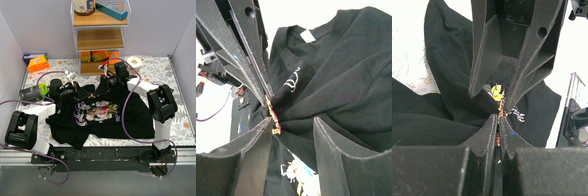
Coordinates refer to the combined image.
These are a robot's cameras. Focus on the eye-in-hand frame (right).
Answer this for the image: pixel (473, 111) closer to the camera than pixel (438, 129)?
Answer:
no
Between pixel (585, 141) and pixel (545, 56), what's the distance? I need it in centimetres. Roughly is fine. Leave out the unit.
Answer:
53
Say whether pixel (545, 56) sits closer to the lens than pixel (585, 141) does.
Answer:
yes
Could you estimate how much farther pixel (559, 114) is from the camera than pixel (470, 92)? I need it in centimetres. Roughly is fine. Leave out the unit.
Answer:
35
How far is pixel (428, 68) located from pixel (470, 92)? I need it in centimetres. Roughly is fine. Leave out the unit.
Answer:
17
